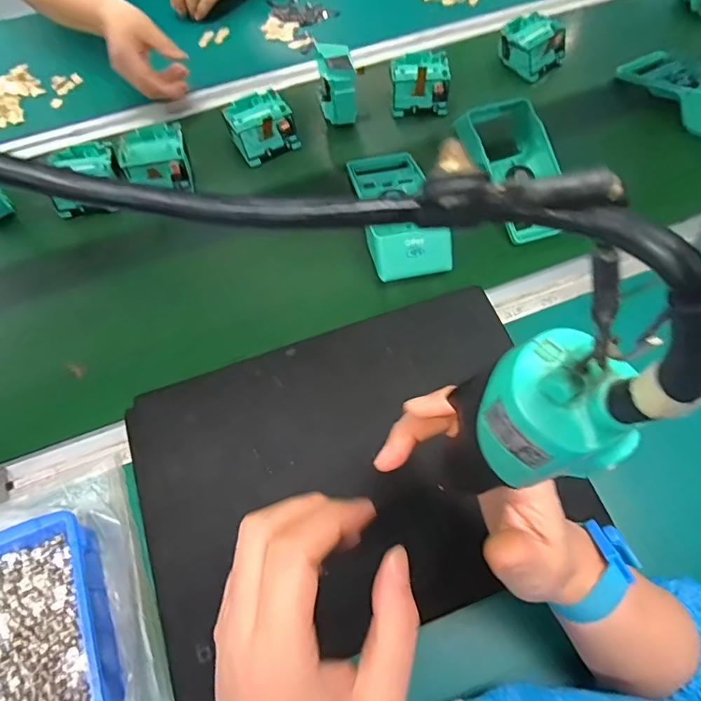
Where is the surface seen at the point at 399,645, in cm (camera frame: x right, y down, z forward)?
(2.1, 12.7, 21.2)

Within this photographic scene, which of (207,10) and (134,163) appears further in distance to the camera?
(207,10)

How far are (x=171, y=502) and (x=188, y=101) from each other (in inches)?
21.54

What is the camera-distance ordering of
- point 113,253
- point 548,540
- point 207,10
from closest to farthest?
1. point 548,540
2. point 113,253
3. point 207,10

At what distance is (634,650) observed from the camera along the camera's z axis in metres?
0.30

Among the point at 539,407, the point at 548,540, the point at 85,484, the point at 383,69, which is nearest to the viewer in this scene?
the point at 539,407

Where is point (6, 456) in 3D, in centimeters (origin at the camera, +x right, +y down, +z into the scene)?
(-31.8, 9.8, 45.5)

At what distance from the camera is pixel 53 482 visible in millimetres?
431

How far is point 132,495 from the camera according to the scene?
16.55 inches

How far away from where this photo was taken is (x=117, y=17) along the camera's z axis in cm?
59.8

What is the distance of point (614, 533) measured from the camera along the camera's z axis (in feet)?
1.01

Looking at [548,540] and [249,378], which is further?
[249,378]

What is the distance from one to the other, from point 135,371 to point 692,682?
20.33 inches

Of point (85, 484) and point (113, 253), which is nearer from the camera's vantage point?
point (85, 484)

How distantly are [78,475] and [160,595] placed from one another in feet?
0.43

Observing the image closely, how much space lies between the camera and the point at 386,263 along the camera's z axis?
1.632 ft

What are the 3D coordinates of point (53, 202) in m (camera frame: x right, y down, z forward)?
(-0.349, -0.174, 0.578)

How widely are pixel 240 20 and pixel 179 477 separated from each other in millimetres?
700

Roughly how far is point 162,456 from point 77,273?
25.9 cm

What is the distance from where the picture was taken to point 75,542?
1.206 feet

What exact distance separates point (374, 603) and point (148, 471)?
0.28 m

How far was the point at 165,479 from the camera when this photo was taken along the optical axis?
1.378ft

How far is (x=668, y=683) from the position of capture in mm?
300
